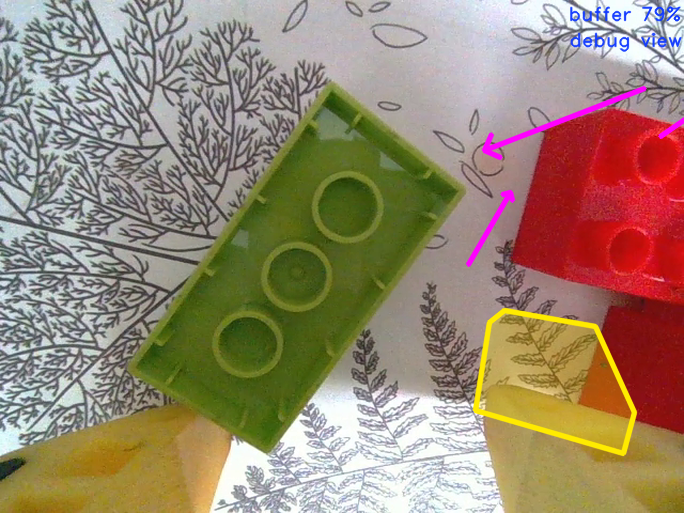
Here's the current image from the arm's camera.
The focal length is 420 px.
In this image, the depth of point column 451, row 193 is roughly 0.080 m.
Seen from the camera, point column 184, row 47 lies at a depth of 0.082 m.
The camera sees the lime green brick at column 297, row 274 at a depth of 0.082 m.
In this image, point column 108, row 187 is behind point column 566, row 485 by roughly 0.024 m.
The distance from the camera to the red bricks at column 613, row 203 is 0.074 m.
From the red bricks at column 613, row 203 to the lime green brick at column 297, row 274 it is 0.059 m.
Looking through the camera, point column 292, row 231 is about 0.082 m away.
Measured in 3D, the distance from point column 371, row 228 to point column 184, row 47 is 0.052 m.
